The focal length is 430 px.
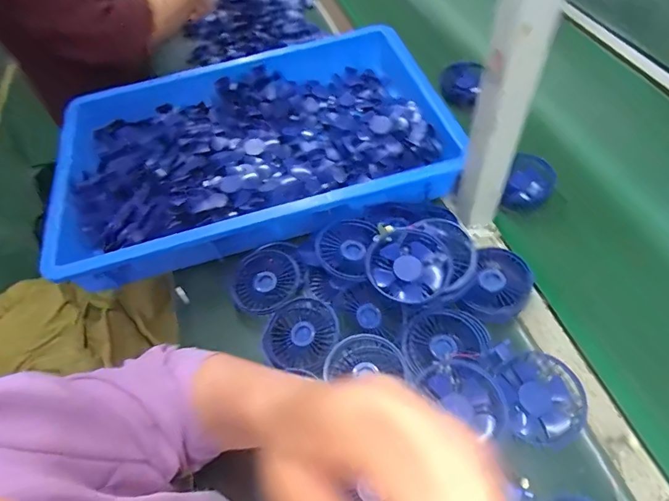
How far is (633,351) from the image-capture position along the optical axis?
0.62 meters

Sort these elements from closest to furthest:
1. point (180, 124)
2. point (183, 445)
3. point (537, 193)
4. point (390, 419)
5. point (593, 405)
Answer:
point (390, 419) → point (183, 445) → point (593, 405) → point (537, 193) → point (180, 124)

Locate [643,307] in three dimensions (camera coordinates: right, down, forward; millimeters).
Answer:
(447, 83, 621)

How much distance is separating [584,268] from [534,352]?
0.28 m

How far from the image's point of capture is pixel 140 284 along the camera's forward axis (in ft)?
2.81

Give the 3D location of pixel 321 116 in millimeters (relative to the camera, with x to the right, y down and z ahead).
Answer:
(-21, -220, 703)

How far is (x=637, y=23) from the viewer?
79.3 cm

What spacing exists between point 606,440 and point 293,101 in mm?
616

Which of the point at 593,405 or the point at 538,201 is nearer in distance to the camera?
the point at 593,405

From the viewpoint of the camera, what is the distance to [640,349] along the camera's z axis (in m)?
0.62

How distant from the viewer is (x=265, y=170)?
62.6 cm

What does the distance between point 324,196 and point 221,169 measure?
177 millimetres

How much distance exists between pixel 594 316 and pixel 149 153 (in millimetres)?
711

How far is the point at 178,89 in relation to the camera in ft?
2.39

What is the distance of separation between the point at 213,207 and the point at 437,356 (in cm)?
33.1

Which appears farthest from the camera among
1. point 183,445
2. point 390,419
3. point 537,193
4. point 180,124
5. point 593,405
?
point 180,124

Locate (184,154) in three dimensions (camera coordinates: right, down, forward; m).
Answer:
(-0.224, -0.143, 0.638)

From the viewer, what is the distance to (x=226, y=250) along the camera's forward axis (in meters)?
0.57

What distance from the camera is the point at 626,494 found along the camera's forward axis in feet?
1.26

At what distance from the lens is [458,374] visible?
429mm

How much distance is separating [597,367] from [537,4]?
0.54 m

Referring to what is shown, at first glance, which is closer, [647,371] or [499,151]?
[499,151]

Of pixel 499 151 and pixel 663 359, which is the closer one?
pixel 499 151
